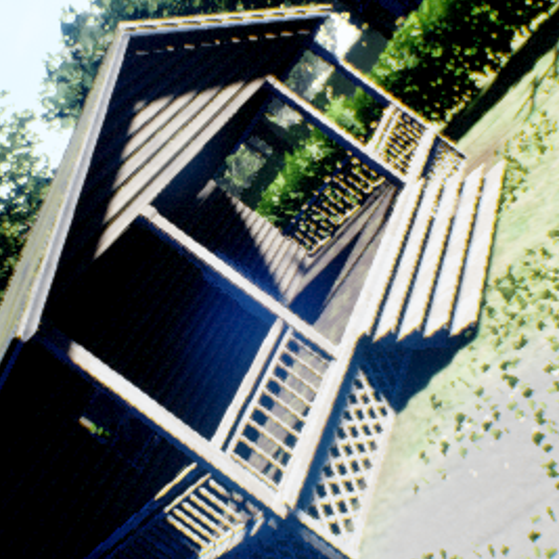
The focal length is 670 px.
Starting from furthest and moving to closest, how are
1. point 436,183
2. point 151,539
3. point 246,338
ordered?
point 246,338, point 436,183, point 151,539

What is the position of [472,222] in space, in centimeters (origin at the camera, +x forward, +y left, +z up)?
(1135, -308, 98)

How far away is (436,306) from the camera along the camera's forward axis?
9728mm

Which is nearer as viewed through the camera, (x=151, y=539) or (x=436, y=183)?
(x=151, y=539)

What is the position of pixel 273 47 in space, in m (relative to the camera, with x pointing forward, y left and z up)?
(13.71, 0.19, 4.89)

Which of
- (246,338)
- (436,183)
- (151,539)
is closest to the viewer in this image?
(151,539)

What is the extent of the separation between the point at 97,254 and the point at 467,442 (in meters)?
4.83

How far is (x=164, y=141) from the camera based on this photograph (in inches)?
404

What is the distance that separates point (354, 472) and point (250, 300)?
273cm

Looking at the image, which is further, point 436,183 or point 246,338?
point 246,338

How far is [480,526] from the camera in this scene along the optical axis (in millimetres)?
6396

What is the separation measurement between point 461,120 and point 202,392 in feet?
33.6

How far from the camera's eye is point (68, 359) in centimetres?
742

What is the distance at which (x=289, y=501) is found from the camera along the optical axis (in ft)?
25.4

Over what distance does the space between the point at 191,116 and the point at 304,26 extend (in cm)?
508

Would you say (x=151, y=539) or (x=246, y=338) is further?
(x=246, y=338)

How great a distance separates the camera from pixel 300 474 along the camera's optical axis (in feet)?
26.3

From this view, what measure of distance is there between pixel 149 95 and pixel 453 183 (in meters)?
5.66

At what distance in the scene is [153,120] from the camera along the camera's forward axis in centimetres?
1041

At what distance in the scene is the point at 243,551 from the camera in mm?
8719

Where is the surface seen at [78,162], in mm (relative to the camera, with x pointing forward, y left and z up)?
(8218, 2591, 1515)

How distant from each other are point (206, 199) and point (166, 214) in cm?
474

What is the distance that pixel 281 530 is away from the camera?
811 centimetres
